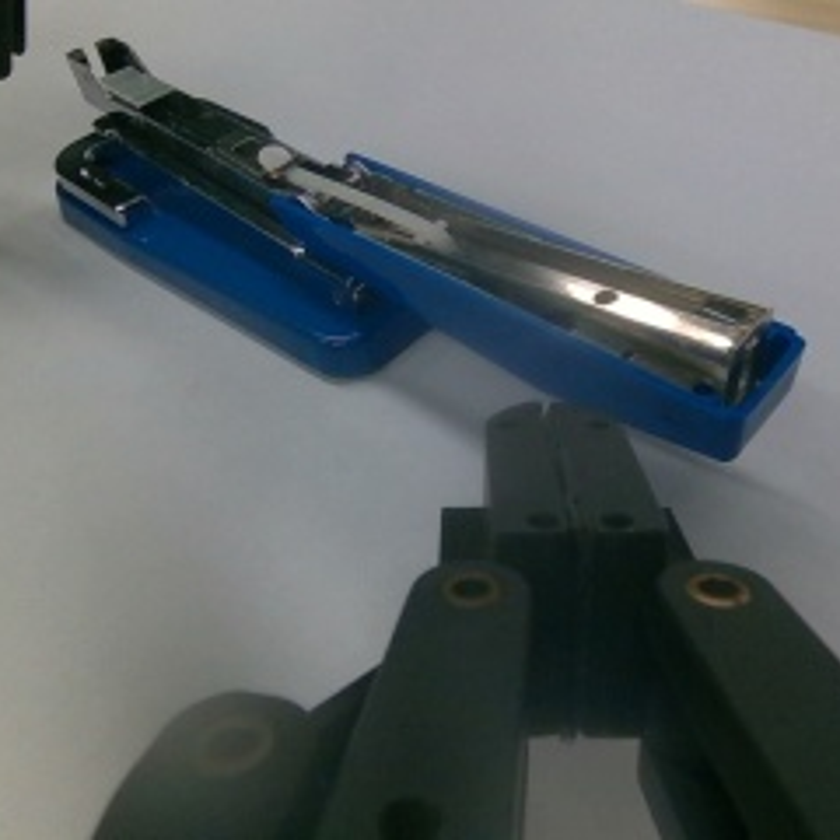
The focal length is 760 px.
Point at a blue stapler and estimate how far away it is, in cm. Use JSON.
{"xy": [337, 253], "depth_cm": 16.5}
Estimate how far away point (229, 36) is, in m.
0.311
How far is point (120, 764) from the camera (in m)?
0.121
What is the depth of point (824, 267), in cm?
18.8
